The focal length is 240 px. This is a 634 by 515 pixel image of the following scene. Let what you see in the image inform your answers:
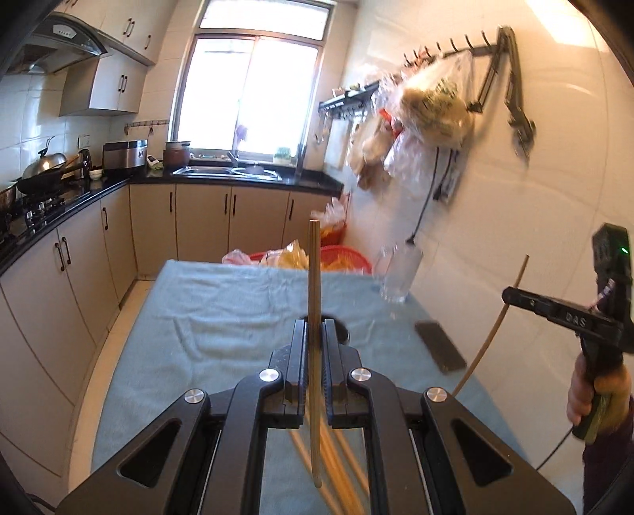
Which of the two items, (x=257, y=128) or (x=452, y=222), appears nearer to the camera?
(x=452, y=222)

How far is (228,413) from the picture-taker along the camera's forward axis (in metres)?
0.060

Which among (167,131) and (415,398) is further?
(167,131)

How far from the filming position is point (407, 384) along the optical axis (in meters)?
0.394

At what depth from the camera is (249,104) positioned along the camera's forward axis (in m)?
1.651

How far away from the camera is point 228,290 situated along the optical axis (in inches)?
21.35

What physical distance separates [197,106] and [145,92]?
0.521 m

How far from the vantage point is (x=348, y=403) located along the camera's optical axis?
7.1 centimetres

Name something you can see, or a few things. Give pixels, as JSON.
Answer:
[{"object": "window", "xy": [253, 94]}]

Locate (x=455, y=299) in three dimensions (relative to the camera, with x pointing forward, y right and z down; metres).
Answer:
(0.646, 0.426, 0.107)

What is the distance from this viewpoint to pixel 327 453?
0.843ft

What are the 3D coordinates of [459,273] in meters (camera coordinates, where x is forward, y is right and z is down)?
(0.639, 0.433, 0.030)

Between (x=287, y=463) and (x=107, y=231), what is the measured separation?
1425 mm

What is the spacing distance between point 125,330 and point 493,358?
1.716 meters

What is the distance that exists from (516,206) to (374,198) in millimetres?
763

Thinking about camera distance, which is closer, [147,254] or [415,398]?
[415,398]

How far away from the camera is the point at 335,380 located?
7.9 centimetres

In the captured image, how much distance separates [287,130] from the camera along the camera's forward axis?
1.832 meters
